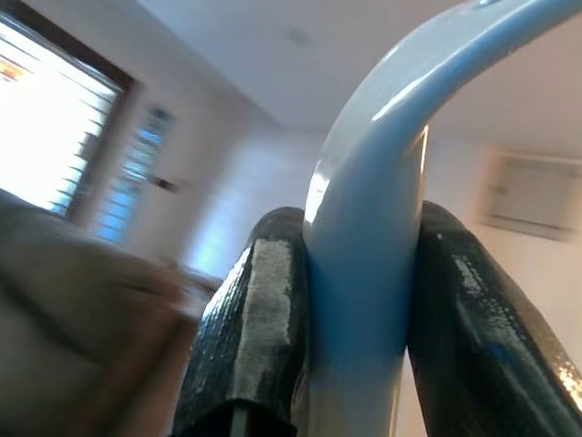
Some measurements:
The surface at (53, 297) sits 86.6 centimeters from the camera.
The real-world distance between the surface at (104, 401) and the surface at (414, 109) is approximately 94.2 centimeters.
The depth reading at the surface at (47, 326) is 84.7 centimeters.
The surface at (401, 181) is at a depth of 6.5 centimeters.
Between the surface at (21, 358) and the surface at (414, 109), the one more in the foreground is the surface at (414, 109).
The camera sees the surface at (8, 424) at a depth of 77.6 centimeters.
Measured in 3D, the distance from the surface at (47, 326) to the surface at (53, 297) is 5.8 centimeters.
